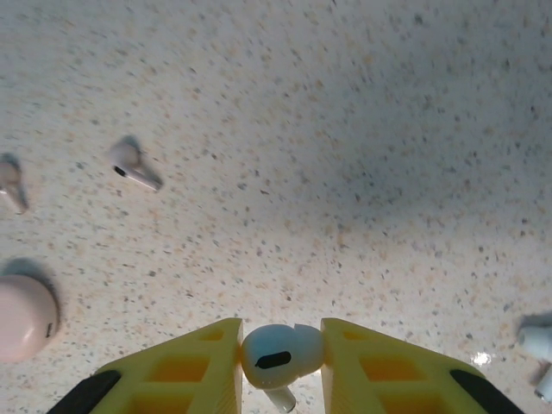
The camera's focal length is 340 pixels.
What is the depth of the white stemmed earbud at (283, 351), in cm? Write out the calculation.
Actual span ≈ 1.8 cm
Opposite edges: (259, 388), (300, 325)
Span in pixels = √((300 − 259)² + (388 − 325)²) = 75 px
Depth = focal length × actual span ÷ span in pixels = 340 × 1.8 ÷ 75 = 8.2 cm
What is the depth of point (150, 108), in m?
0.179
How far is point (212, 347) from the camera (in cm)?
7.3
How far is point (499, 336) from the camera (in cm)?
14.9
